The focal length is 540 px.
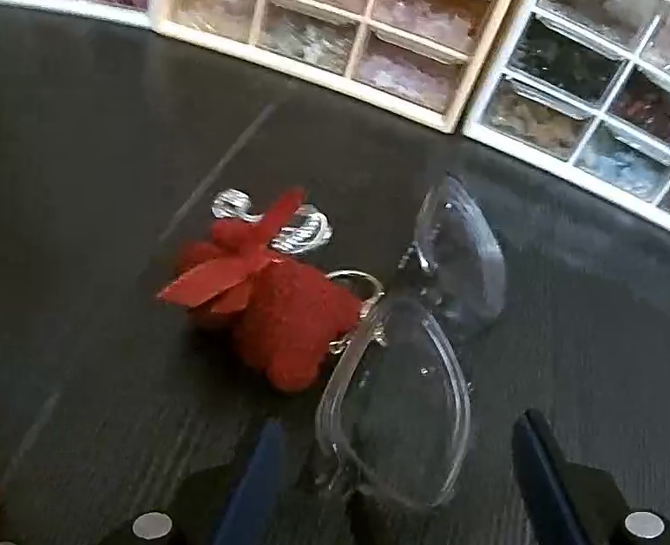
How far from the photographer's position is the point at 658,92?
22.0cm

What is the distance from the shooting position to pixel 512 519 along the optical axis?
0.449ft

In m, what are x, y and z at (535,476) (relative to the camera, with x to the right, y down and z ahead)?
(0.040, 0.042, 0.098)

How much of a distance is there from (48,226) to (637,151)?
0.276 metres

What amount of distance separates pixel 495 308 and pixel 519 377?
29 mm

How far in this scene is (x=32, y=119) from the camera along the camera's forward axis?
206 mm

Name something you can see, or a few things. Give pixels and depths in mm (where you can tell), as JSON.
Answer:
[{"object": "small clear trinket", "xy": [304, 227]}, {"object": "red knitted keychain", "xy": [286, 310], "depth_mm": 137}]

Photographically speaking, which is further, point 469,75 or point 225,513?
point 469,75

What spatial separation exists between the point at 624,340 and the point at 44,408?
0.211 meters

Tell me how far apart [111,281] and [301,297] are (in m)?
0.067

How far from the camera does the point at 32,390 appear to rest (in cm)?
13.1

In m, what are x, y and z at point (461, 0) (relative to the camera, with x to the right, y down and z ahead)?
(0.056, -0.128, 0.222)

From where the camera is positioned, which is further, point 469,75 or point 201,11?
point 201,11

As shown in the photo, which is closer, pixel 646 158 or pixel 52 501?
pixel 52 501

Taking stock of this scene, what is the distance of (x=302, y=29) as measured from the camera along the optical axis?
0.844ft

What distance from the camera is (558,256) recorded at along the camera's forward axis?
222 millimetres

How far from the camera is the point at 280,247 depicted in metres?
0.173

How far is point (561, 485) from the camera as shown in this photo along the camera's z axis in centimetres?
8.8
